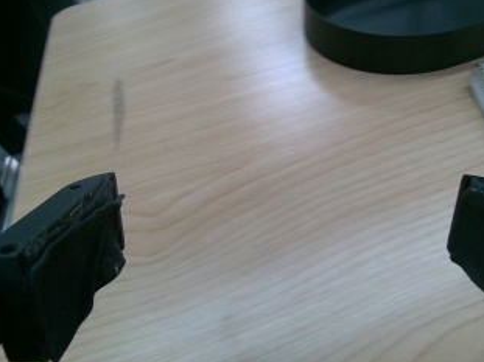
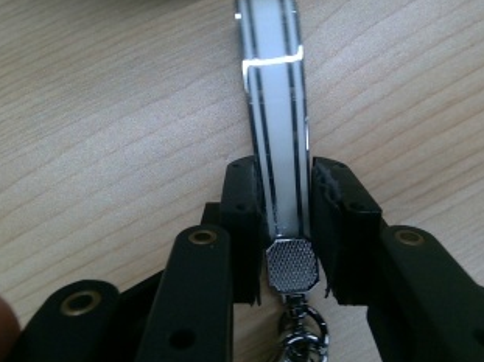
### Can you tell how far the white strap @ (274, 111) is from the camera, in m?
0.084 m

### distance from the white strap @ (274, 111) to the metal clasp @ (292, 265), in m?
0.040 m

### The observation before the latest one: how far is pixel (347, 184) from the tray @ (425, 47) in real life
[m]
0.112 m

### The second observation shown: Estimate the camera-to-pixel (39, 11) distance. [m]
0.113 m

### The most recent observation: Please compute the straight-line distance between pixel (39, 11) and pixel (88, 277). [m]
0.090 m

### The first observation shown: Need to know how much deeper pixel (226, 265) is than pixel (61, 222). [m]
0.100 m

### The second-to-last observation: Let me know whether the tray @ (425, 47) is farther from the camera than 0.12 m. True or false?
true

